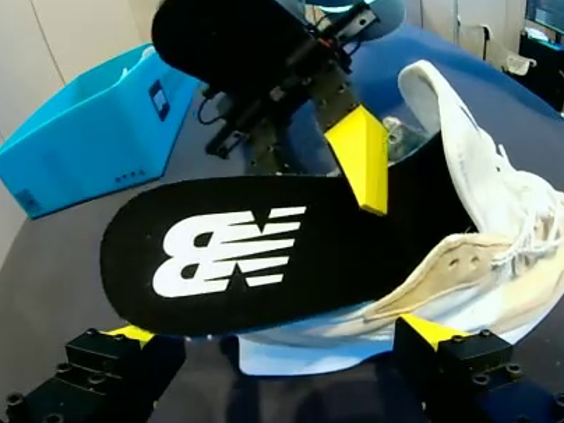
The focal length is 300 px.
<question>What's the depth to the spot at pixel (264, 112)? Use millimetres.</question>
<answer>Around 167mm.</answer>
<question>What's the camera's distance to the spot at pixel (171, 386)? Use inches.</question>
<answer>Around 7.1in.</answer>
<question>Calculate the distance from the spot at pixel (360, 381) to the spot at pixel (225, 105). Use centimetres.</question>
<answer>Around 19.7cm.</answer>
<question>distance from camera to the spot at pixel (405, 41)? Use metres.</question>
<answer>Around 0.616m.</answer>
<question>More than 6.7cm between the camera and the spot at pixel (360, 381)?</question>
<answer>Yes.</answer>
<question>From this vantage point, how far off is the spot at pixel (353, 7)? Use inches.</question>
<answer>Around 5.0in.</answer>
